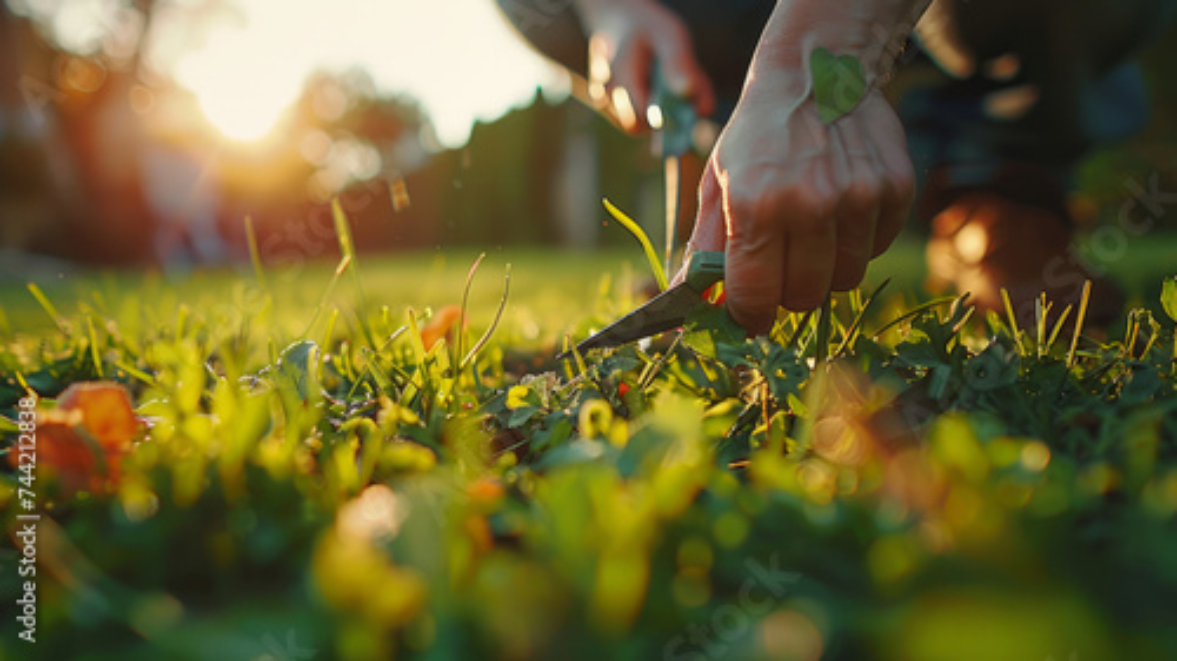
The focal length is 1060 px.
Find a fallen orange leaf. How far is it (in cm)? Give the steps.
Pixel: (88, 436)
Endpoints: (62, 485), (116, 384)
Apparent span = sqrt((116 - 62)^2 + (485 - 384)^2) = 115 px
Physical span: about 3.6 cm
Depth = focal length * physical span / apparent span = 1060 * 3.6 / 115 = 33.2 cm
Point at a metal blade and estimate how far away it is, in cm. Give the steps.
Pixel: (662, 306)
Endpoints: (556, 358), (721, 266)
Apparent span = sqrt((721 - 556)^2 + (358 - 266)^2) = 189 px
Physical span: about 7.4 cm
Depth = focal length * physical span / apparent span = 1060 * 7.4 / 189 = 41.5 cm
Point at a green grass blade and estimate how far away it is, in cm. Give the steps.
Pixel: (354, 266)
Endpoints: (335, 198), (373, 349)
Apparent span = sqrt((373 - 335)^2 + (349 - 198)^2) = 156 px
Physical span: about 7.3 cm
Depth = focal length * physical span / apparent span = 1060 * 7.3 / 156 = 49.6 cm
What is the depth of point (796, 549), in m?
0.28
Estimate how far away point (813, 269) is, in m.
0.41
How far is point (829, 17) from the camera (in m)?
0.41
